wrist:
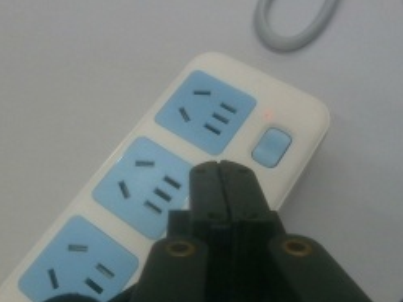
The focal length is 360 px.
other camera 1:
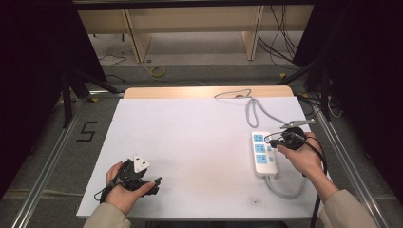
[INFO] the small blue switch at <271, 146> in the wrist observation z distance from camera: 5.7 inches
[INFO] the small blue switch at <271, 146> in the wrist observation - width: 0.4 inches
